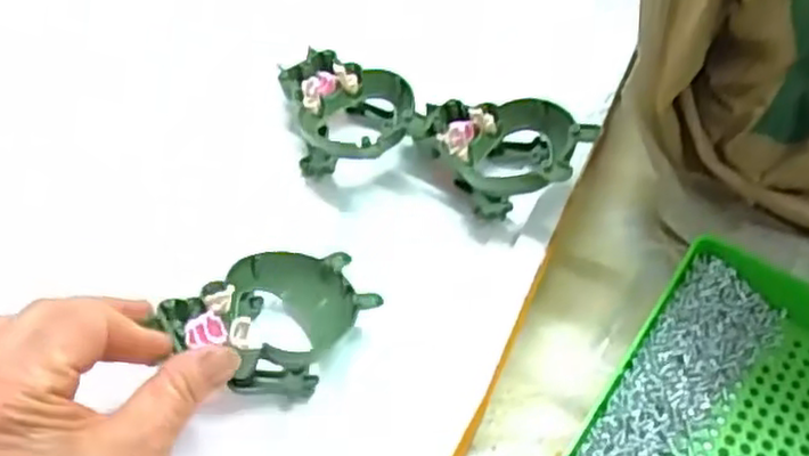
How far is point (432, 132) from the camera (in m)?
0.391
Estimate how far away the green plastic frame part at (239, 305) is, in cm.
35.2
